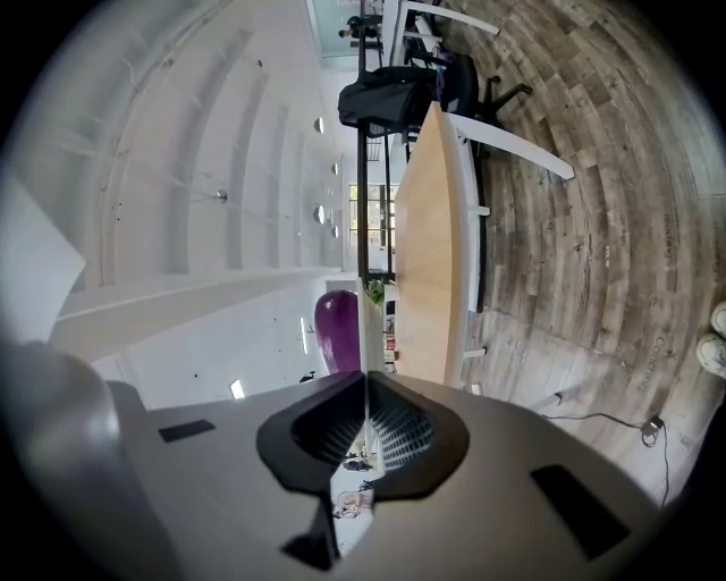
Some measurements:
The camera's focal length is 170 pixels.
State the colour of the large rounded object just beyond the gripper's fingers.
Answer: It is purple.
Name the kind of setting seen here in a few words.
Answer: An indoor office-like room
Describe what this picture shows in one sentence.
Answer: A sideways fisheye view from a gripper shows an office-like room with a light wooden table, a black chair with dark fabric over it, a rounded purple object, a white ceiling and a wood-plank floor.
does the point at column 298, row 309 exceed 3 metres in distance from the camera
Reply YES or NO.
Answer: YES.
